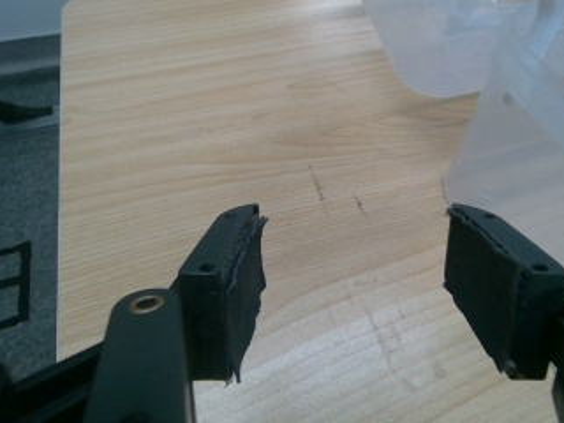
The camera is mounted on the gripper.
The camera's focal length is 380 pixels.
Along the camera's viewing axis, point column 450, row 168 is 226 mm out.
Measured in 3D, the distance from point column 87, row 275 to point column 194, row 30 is 229 mm.
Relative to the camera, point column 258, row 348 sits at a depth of 186 mm.
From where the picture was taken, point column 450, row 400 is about 167 mm away.
